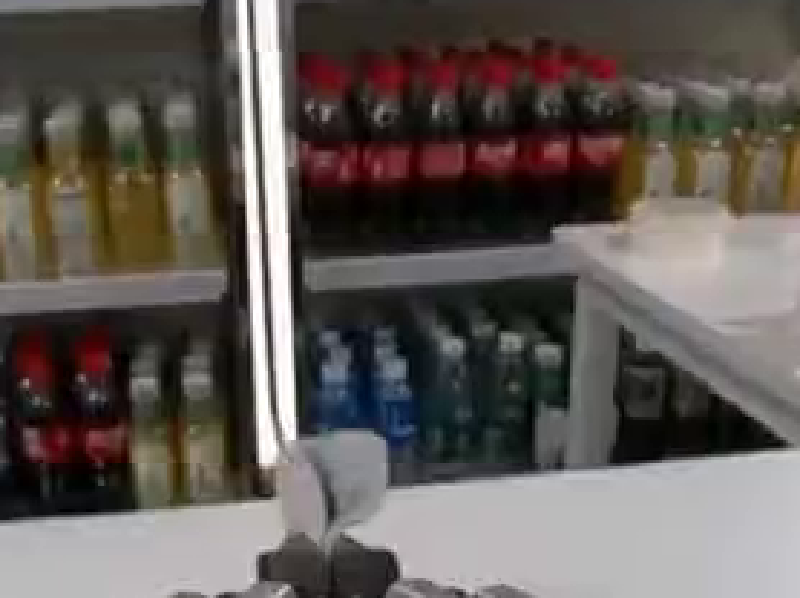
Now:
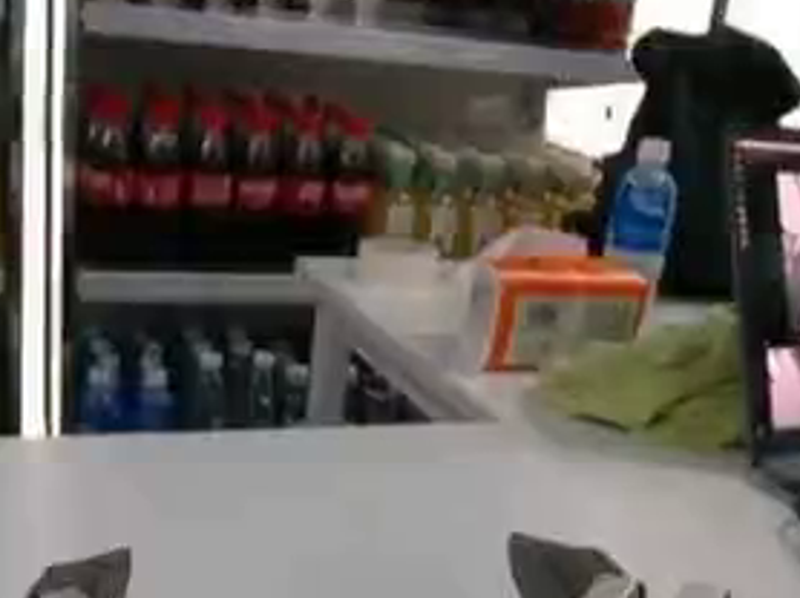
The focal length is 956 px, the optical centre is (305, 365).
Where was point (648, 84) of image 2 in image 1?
out of view
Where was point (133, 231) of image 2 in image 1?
[361, 212]
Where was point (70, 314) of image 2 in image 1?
[299, 307]
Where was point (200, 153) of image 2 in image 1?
[428, 119]
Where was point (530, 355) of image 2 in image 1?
out of view
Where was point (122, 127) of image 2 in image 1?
[342, 100]
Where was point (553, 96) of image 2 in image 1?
out of view
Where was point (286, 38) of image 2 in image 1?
out of view
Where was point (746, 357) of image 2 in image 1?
out of view
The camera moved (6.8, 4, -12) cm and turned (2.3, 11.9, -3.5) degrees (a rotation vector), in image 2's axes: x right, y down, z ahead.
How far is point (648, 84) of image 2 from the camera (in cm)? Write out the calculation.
In image 1: out of view, so can't triangulate
Depth ≈ 125.9 cm
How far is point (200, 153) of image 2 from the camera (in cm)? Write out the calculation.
In image 1: (428, 119)
Lens distortion: small
Corrected for the turn = (428, 119) rotated by (-2.3, -11.9, 3.5) degrees = (242, 163)
Shift in x = 242 - 200 = 42 px
Pixels from centre = 242 - 305 = -63 px
Depth = (focal length · move right - pixels from centre · move ahead) / shift = (956 · 6.8 - (-63) · (-12)) / 42 = (6500.8 - 756) / 42 = 5744.8 / 42 = 136.8 cm
